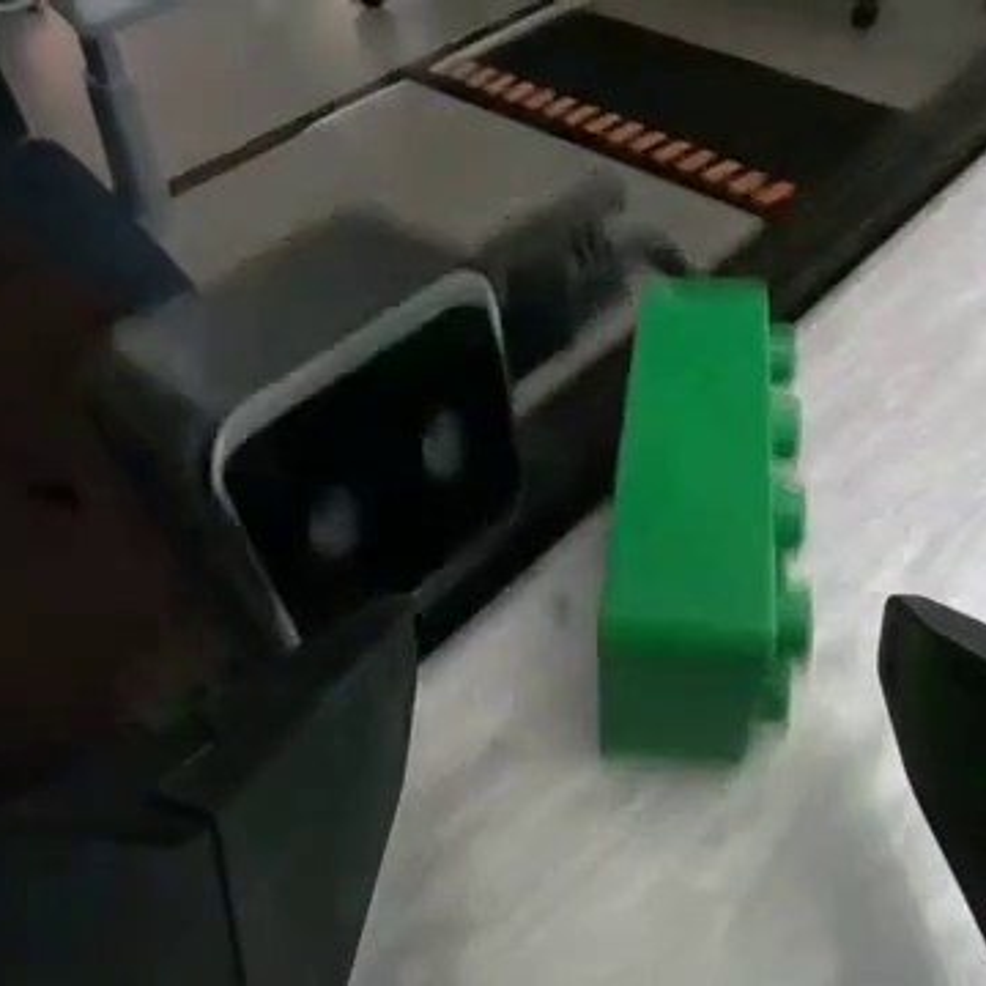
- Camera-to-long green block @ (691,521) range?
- 0.110 meters
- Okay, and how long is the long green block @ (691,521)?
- 0.073 meters
